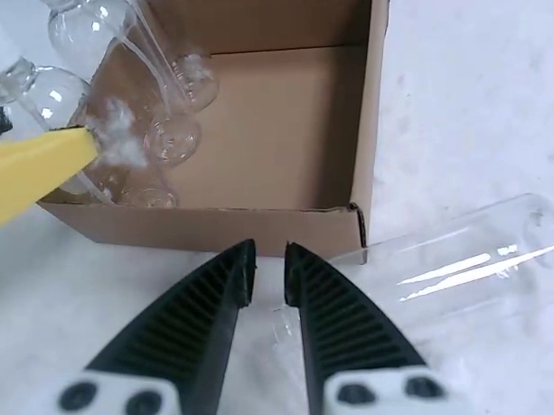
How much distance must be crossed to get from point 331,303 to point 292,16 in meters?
0.222

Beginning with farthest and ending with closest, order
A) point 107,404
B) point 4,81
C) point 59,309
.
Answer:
point 59,309 > point 4,81 > point 107,404

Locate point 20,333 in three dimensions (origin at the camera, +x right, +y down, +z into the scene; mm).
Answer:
(-140, 68, 223)

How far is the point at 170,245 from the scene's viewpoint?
0.737 feet

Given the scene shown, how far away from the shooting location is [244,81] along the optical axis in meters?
0.295

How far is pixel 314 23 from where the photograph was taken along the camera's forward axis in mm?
273

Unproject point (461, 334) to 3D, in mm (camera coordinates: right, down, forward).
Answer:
(79, 54, 174)

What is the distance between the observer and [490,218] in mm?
200

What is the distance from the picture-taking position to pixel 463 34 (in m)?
0.277

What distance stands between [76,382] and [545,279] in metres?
0.185

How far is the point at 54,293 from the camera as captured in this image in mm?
233

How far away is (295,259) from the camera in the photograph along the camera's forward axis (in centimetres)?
13.4

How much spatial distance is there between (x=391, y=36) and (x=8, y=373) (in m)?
0.315

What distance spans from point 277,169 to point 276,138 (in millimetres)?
25

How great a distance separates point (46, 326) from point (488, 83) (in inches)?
11.44

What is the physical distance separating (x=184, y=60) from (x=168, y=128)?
0.052 meters

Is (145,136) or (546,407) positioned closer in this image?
(546,407)

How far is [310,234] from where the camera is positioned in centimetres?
17.1

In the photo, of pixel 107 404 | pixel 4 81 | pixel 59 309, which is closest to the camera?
pixel 107 404

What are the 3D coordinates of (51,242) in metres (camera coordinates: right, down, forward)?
(-0.140, 0.022, 0.254)

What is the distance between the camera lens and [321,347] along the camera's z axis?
9.3 centimetres

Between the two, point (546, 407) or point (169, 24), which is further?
point (169, 24)

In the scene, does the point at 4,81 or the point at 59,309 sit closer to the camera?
the point at 4,81
